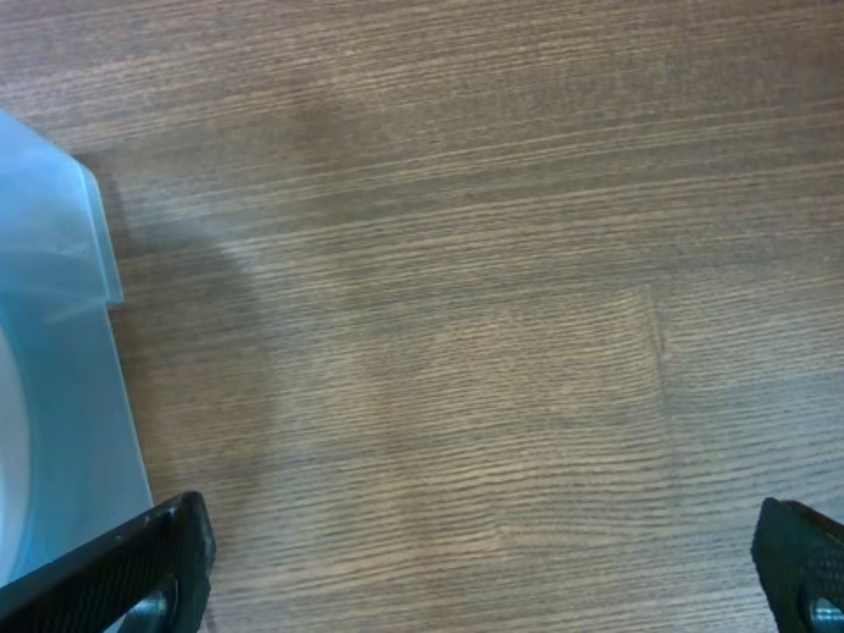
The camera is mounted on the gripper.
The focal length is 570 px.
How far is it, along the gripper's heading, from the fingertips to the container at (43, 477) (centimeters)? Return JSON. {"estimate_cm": 6.6}
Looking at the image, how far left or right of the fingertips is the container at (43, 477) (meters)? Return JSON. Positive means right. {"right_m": -0.142}
